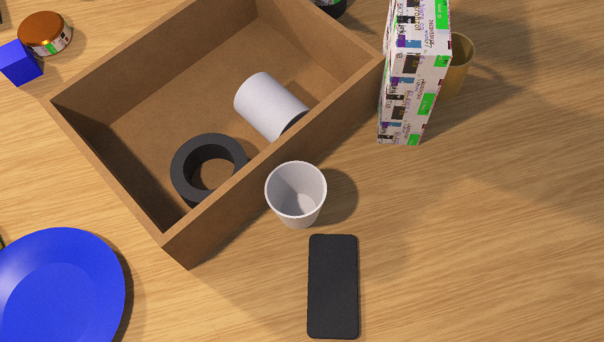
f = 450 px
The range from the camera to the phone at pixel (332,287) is 62 centimeters.
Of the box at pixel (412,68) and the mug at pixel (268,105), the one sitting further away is the mug.
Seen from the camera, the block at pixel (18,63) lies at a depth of 77 centimeters.
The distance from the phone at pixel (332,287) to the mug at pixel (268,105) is 27 centimeters.
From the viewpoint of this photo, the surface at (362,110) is 72 centimeters away.
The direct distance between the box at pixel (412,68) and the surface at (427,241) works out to 25 centimeters.
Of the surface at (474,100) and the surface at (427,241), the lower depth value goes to the surface at (427,241).
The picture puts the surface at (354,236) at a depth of 65 centimeters.
